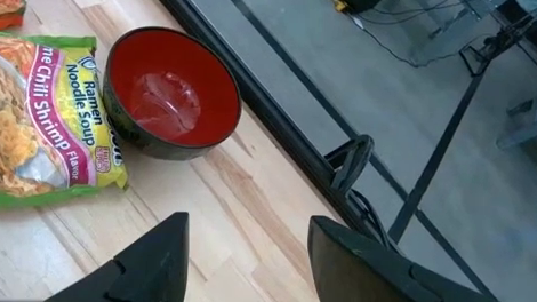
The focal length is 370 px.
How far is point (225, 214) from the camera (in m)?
0.350
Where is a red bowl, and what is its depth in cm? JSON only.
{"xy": [171, 92], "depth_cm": 32.7}
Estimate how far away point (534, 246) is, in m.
2.450
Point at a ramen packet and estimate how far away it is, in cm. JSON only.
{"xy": [49, 155], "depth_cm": 25.5}
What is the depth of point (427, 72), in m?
2.819
